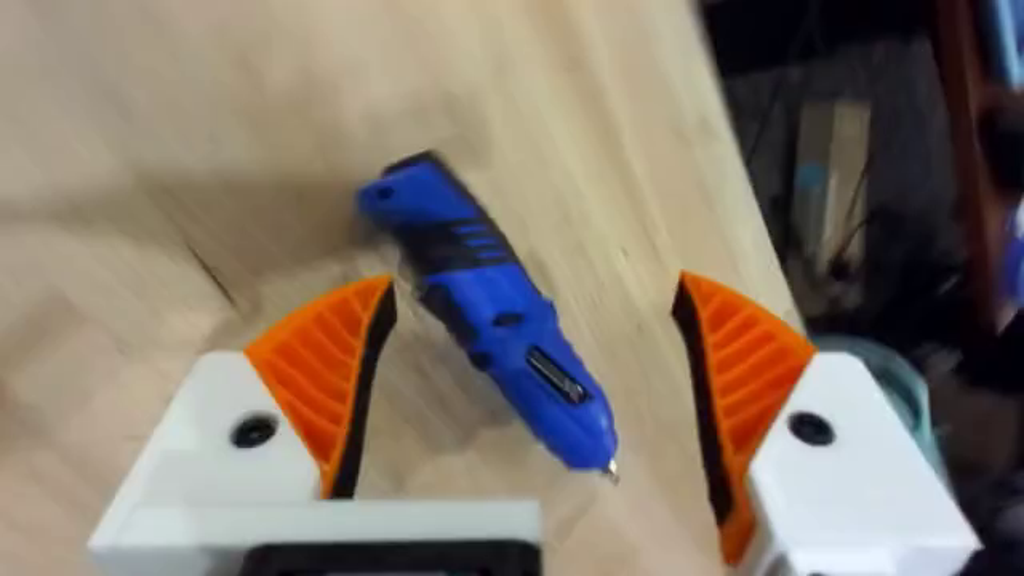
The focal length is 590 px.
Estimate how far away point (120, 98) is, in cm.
22.4
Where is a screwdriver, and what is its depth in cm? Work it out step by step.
Location: (487, 327)
Opposite edges: (463, 349), (541, 293)
Size in pixels = √((541 - 463)² + (349 - 293)²) = 96 px
Physical size ≈ 4.8 cm
Depth = focal length × physical size / size in pixels = 590 × 4.8 / 96 = 29.5 cm
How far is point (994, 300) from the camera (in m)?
0.855
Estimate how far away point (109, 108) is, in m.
0.223
